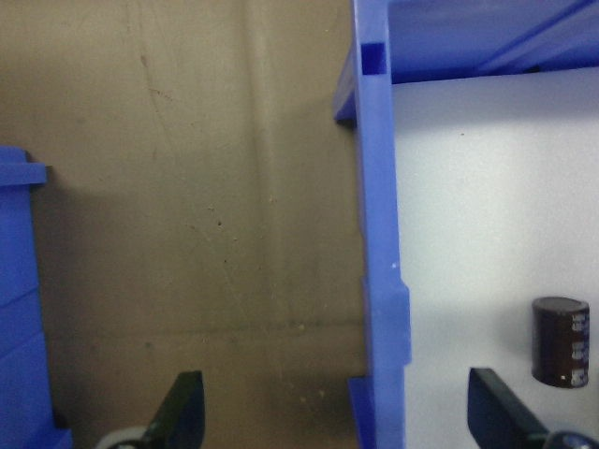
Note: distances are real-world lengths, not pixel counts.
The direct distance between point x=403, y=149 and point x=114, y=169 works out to 18 centimetres.
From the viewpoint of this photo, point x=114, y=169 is 27 centimetres away.
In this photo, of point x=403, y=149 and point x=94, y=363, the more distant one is point x=94, y=363.
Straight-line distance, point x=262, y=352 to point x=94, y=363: 11 centimetres.
